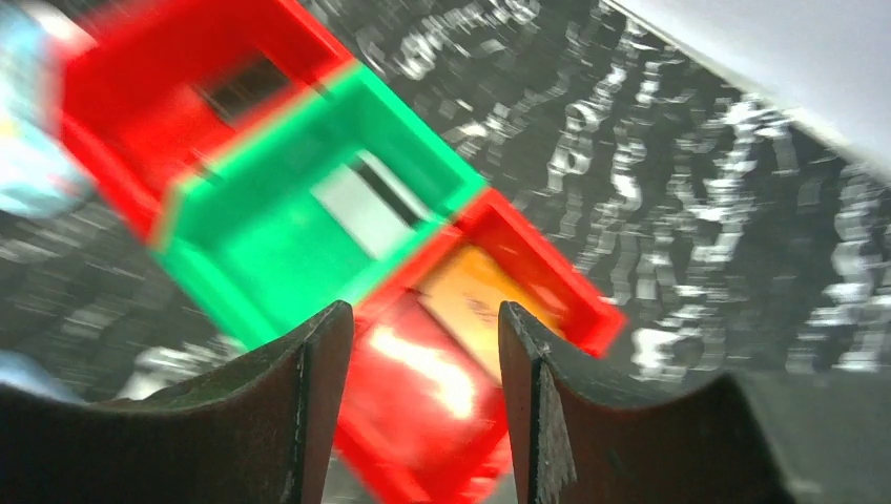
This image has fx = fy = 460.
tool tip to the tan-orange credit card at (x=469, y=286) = 18.5cm
